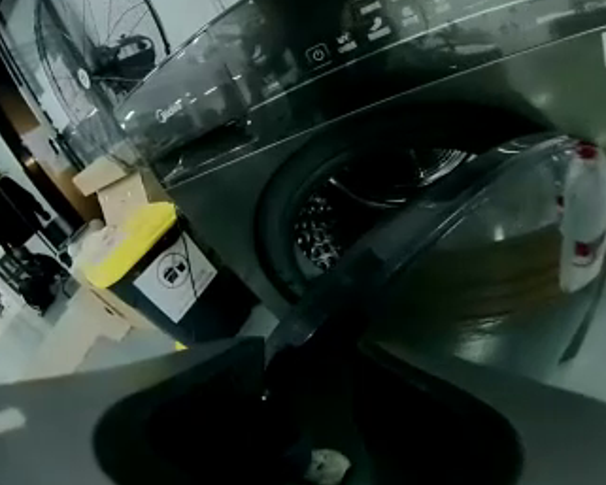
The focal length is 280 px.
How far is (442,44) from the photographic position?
0.18 m

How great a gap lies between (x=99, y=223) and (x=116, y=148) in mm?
622

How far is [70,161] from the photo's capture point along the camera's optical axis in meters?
1.87

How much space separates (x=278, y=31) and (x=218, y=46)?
0.209 feet

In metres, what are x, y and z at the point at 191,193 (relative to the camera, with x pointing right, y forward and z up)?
(-0.155, 0.378, 0.066)

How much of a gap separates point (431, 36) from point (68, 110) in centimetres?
239.8

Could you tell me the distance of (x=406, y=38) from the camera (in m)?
0.19

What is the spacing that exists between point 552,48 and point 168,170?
451mm

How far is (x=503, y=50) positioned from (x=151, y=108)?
1.221 ft

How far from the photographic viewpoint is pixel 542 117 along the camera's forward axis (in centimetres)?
19.9

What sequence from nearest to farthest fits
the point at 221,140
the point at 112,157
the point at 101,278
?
the point at 221,140 → the point at 101,278 → the point at 112,157

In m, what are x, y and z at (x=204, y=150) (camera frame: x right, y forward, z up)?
(-0.117, 0.318, 0.108)

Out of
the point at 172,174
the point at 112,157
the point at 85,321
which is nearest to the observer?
the point at 172,174

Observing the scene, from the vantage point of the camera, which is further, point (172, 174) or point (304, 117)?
point (172, 174)

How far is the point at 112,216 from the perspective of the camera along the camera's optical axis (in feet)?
4.62

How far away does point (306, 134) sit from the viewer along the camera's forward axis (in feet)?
0.88

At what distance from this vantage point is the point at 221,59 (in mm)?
235

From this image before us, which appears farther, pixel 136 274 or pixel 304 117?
pixel 136 274

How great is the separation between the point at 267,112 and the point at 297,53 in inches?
2.60

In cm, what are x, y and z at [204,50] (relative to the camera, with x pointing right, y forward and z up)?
(-9.8, 23.3, 18.4)

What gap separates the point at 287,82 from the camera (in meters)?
0.24

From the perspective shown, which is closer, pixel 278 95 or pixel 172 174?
pixel 278 95

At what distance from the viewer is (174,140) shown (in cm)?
32.2
